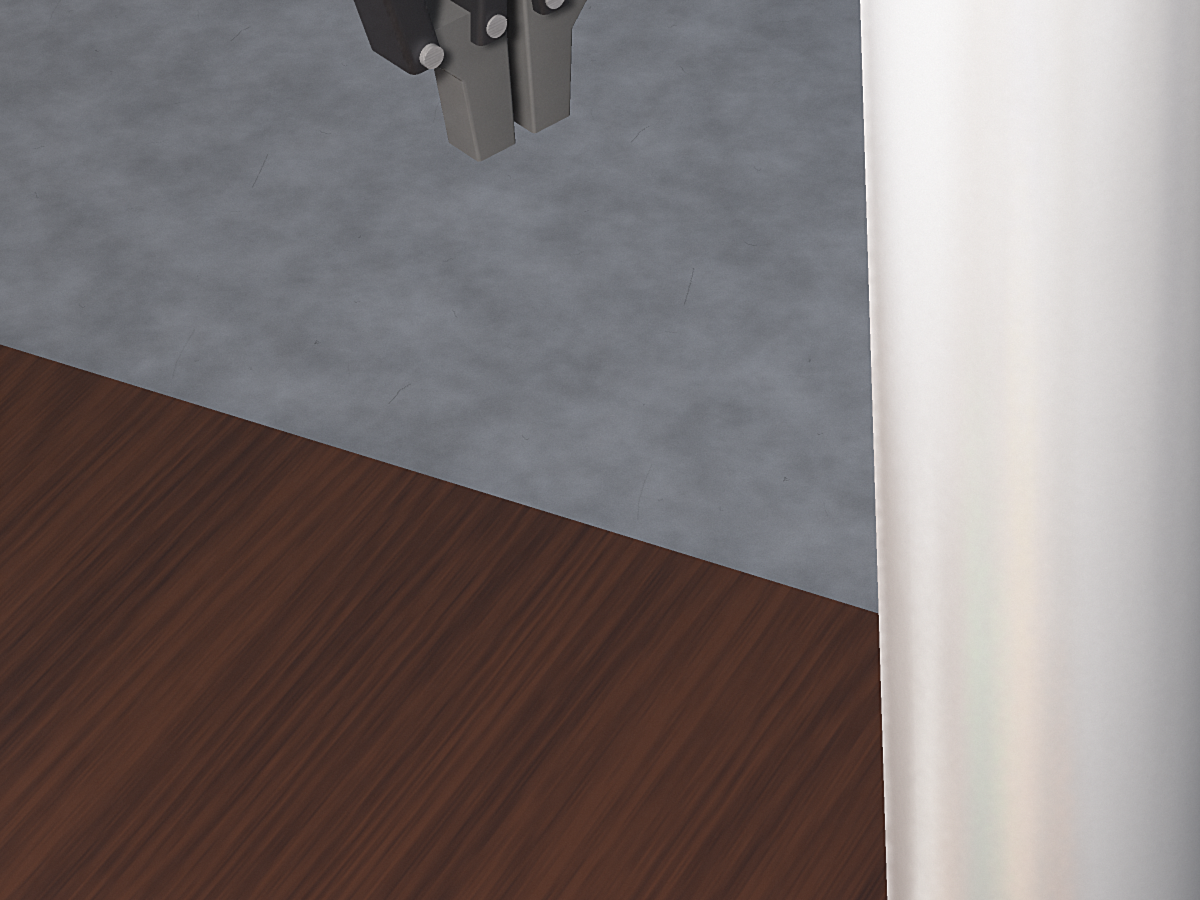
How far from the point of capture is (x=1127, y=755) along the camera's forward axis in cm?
30.9

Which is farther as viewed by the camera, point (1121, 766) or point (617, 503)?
point (617, 503)

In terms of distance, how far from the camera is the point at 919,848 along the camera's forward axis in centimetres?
32.6

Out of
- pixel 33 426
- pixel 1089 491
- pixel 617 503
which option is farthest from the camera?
pixel 617 503

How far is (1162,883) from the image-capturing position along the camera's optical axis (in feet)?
1.042

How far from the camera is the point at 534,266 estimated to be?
2398mm

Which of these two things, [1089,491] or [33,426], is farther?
[33,426]

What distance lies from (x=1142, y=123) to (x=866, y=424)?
1.960 metres

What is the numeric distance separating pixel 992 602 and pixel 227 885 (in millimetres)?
561

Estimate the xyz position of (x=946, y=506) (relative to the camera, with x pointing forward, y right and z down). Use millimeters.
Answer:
(302, 33, 5)

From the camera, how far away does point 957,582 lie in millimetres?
305

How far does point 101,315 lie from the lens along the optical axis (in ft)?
7.766

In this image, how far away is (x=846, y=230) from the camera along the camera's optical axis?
242.1 centimetres

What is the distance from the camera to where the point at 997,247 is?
0.932ft

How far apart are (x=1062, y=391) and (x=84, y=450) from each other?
2.384 ft

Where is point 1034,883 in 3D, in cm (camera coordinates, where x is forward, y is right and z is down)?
(31.8, 4.3, 4.3)

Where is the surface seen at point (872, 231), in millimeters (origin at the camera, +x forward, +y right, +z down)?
(299, 25, -20)

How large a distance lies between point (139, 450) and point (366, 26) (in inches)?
16.37

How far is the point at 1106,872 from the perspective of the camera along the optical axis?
31.6cm

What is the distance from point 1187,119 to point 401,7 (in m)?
0.318

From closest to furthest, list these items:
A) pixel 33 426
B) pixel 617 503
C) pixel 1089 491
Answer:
pixel 1089 491
pixel 33 426
pixel 617 503

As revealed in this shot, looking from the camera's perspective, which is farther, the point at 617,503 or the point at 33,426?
the point at 617,503
